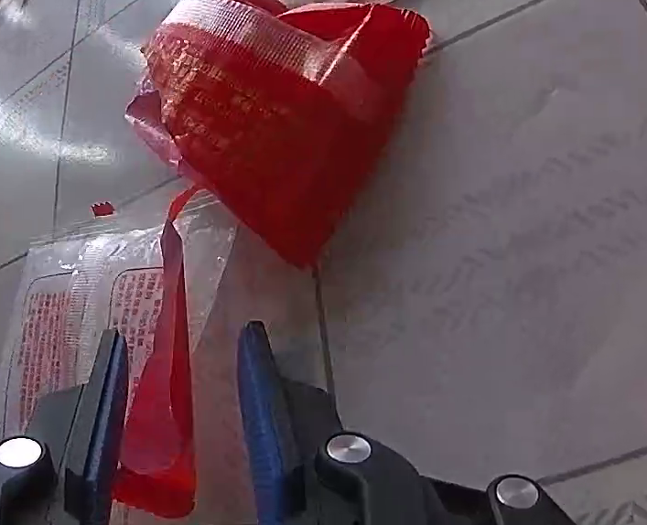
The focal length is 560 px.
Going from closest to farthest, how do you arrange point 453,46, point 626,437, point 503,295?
point 626,437 < point 503,295 < point 453,46

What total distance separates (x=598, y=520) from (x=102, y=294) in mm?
136

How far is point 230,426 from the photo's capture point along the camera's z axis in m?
0.127

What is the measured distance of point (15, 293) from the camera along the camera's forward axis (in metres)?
0.184

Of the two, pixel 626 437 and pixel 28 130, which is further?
pixel 28 130

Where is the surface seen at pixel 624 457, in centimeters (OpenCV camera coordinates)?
(5.6, 3.5, 8.7)

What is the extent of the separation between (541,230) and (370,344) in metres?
0.042

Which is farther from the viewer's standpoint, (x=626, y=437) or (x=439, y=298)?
(x=439, y=298)

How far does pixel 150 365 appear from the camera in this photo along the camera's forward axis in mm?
123

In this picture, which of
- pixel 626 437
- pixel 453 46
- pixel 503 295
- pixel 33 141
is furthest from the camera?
pixel 33 141

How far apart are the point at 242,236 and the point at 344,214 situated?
2.9 cm

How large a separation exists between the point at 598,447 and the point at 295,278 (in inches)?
3.05

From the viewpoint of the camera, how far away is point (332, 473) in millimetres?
81

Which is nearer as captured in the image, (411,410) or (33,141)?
(411,410)

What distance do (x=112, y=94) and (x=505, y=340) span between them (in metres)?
0.162

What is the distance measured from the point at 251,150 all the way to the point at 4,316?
0.127 m

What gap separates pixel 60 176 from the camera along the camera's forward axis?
19.2cm

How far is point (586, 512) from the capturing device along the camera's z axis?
0.087 metres

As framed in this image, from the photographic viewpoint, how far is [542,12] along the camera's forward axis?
0.393 ft

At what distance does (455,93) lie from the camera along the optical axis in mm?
126

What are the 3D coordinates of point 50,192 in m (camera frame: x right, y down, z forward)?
(-0.101, -0.026, 0.193)

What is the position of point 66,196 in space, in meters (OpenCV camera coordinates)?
(-0.092, -0.023, 0.186)

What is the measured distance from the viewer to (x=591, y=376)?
0.095m
